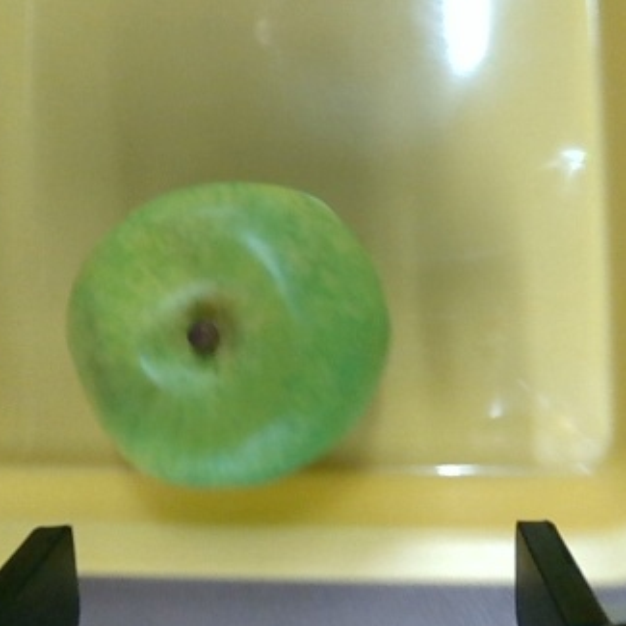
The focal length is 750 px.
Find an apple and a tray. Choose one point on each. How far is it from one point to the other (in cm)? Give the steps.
Apple: pixel (228, 311), depth ≈ 16.7 cm
Tray: pixel (424, 12), depth ≈ 24.4 cm
Gap in the image plane ≈ 10.7 cm
Depth gap = 24.4 - 16.7 = 7.7 cm
Distance = √(gap in the image plane² + depth gap²) = √(10.7² + 7.7²) = 13.2 cm
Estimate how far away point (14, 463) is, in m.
0.23
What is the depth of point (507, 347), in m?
0.23
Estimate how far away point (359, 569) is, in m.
0.20
